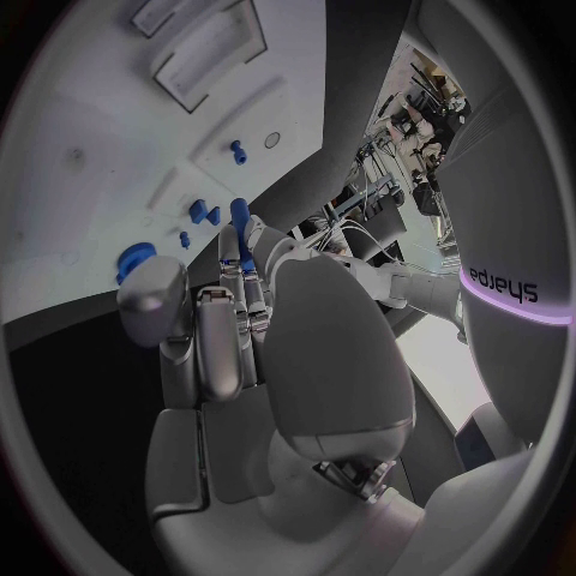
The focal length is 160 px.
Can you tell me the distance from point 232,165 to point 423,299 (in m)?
0.506

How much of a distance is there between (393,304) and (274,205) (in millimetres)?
397

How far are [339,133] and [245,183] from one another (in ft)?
0.637

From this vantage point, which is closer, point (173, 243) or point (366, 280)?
point (173, 243)

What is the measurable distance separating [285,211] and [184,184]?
1.117ft

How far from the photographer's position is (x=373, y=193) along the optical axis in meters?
1.269

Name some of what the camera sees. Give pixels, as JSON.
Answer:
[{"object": "peg", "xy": [240, 229]}]

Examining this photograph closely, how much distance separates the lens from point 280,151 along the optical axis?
0.205 m

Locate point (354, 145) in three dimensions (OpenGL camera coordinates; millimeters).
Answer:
(169, 269, -307)

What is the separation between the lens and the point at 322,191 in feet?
1.570

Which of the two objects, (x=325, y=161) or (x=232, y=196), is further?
(x=325, y=161)

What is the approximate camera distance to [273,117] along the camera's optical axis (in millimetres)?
140

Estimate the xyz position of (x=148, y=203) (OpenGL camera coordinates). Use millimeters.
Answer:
(-149, 74, -131)

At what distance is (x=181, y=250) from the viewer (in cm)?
26.1

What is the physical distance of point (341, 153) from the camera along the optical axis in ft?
1.029

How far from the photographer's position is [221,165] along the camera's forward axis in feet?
0.525

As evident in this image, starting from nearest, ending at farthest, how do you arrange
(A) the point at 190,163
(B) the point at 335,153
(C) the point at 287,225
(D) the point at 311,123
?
(A) the point at 190,163 < (D) the point at 311,123 < (B) the point at 335,153 < (C) the point at 287,225

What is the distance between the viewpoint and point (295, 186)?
354mm
